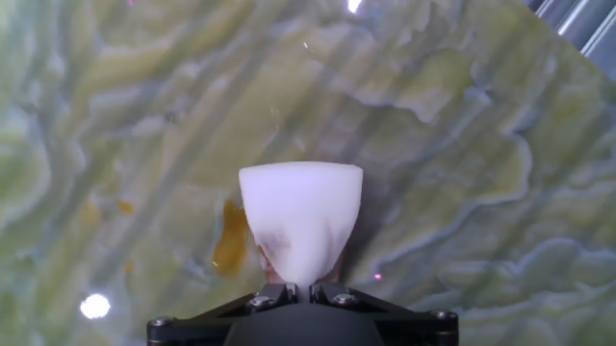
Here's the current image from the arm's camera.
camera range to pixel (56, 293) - 27.1 cm
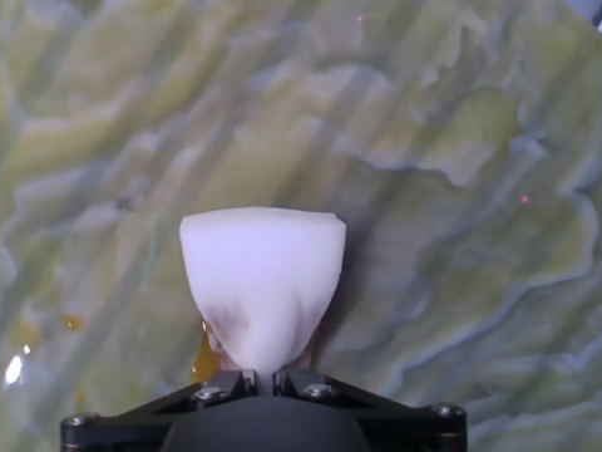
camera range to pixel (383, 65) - 25.7 cm
